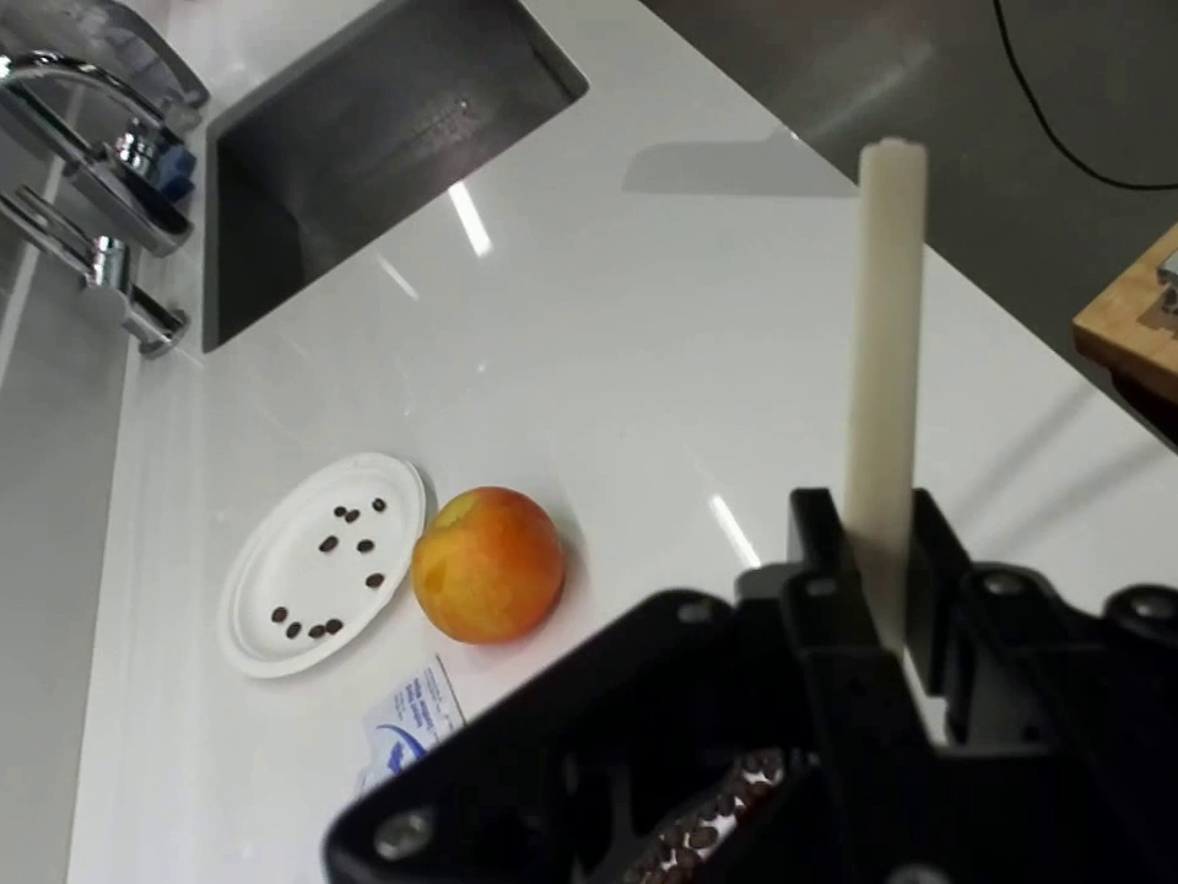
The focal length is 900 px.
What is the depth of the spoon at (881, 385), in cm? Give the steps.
Real size ~ 1.1 cm
Opposite edges: (849, 384), (918, 388)
Size in the image = sqrt((918 - 849)**2 + (388 - 384)**2) = 69 px
Distance = focal length * real size / size in the image = 900 * 1.1 / 69 = 14.3 cm
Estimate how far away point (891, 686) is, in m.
0.098
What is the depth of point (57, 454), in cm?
74.6
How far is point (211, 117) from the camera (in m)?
1.279
